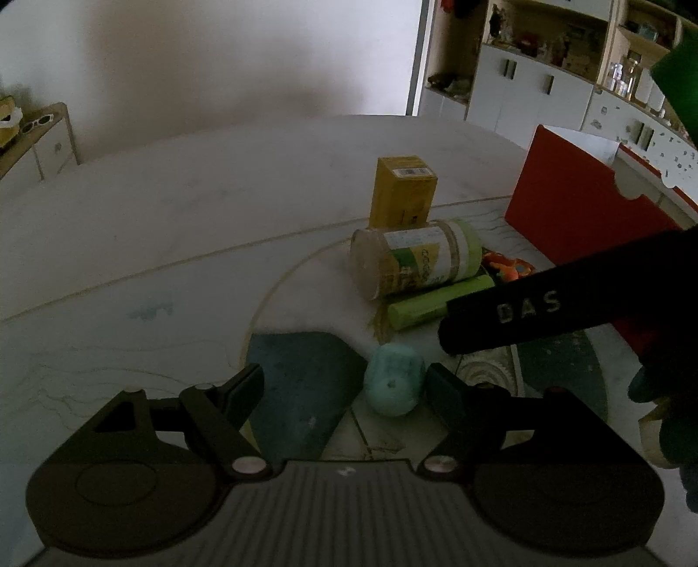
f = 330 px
sensor-to-pixel (294, 289) distance	21 cm
pixel (496, 197) camera depth	34 cm
camera-to-pixel (532, 255) distance	27 cm
camera depth of pixel (140, 238)	24 cm
line length pixel (453, 46) to pixel (294, 289)	322 cm
sensor-to-pixel (187, 309) distance	19 cm
